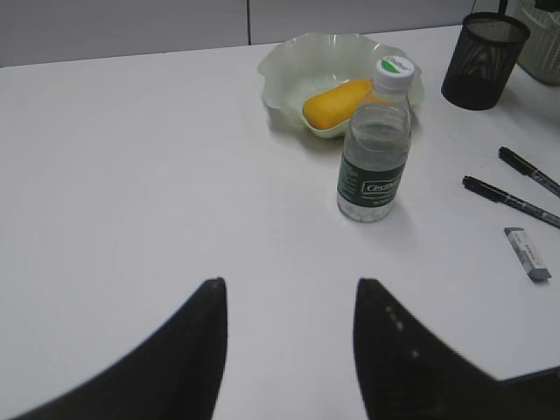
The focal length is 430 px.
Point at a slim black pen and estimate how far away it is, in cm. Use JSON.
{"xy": [479, 187], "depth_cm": 47.8}
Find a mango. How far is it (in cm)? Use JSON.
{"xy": [325, 109], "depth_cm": 51.4}
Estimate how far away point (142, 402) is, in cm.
6.5
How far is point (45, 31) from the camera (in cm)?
61.9
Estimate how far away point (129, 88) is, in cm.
61.0
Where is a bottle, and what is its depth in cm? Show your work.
Location: (378, 135)
Edges: (348, 132), (408, 145)
Size in the image = √((408 - 348)² + (145 - 132)²) = 61 px
Actual size ≈ 5.5 cm
Depth = focal length · actual size / size in the image = 430 · 5.5 / 61 = 38.8 cm
